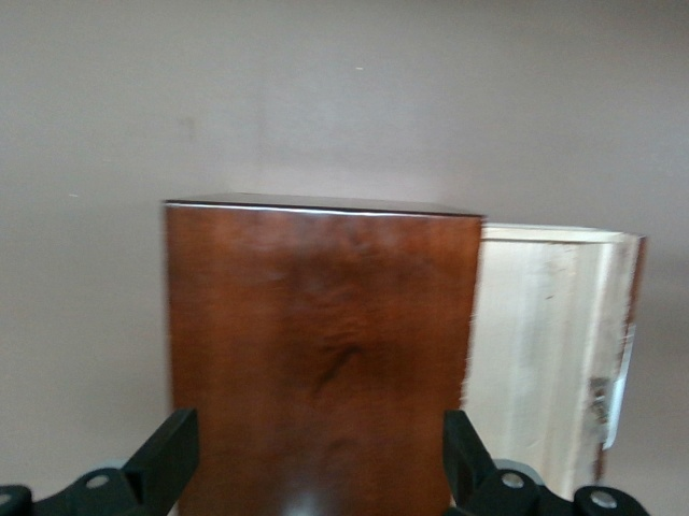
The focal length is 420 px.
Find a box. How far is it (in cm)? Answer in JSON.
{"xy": [324, 344], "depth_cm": 35.2}
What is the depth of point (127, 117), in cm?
51.2
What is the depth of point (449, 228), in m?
0.336
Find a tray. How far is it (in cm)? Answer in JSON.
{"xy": [549, 344], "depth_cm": 45.6}
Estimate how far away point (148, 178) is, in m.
0.526
